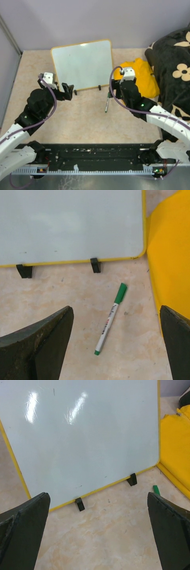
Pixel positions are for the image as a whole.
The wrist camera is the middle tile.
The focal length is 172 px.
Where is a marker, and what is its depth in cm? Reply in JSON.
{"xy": [110, 318], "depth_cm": 32.1}
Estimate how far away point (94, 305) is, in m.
0.341
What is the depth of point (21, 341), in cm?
7.0
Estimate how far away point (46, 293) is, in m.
0.363
